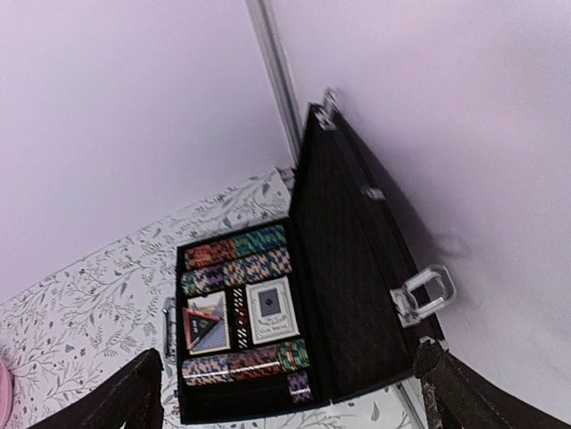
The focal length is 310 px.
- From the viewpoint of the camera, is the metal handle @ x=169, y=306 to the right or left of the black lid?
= left
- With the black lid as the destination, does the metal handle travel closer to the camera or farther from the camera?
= closer
